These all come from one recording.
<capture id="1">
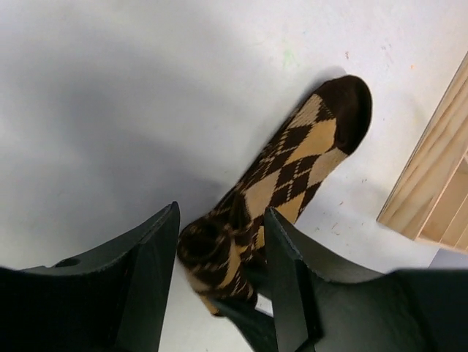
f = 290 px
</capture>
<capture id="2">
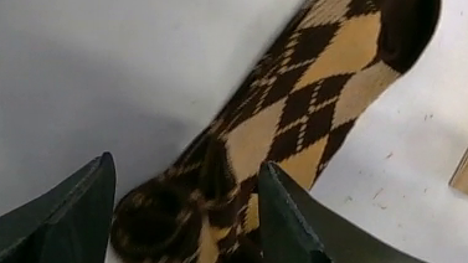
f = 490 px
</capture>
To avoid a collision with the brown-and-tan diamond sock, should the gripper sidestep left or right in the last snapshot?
Left
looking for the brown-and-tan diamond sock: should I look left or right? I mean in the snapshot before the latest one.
Right
